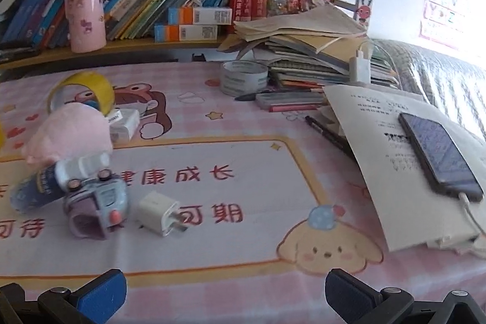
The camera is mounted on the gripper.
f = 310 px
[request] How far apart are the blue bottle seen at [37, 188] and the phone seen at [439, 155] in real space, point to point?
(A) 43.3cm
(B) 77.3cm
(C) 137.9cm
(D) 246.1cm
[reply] A
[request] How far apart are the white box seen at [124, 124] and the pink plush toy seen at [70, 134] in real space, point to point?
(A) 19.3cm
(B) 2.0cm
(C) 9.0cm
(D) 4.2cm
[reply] C
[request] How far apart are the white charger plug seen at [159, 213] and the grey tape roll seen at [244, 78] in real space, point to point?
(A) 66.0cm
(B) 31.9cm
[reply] B
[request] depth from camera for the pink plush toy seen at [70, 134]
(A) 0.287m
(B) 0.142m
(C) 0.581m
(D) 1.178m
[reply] A
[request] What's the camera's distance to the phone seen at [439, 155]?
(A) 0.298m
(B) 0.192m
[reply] A
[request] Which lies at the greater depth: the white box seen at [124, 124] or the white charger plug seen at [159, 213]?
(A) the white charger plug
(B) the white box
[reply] B
